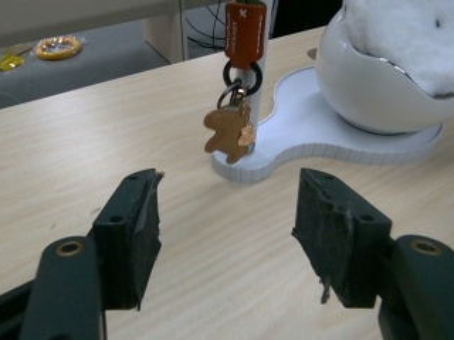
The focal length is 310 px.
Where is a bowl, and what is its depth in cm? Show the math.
Location: (371, 91)
Endpoints: (318, 51), (442, 122)
Apparent span = sqrt((442 - 318)^2 + (122 - 51)^2) = 143 px
Real span: about 11.6 cm
Depth = focal length * real span / apparent span = 310 * 11.6 / 143 = 25.1 cm
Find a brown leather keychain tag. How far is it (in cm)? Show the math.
Location: (244, 16)
Endpoints: (226, 35), (263, 36)
Apparent span = sqrt((263 - 226)^2 + (36 - 35)^2) = 37 px
Real span: about 2.3 cm
Depth = focal length * real span / apparent span = 310 * 2.3 / 37 = 19.3 cm
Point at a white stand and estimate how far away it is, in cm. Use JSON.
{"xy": [302, 131], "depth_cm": 28.4}
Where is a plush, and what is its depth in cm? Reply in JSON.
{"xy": [439, 37], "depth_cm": 22.4}
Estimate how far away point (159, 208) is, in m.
0.242
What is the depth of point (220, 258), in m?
0.211
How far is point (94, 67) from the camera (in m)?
1.684
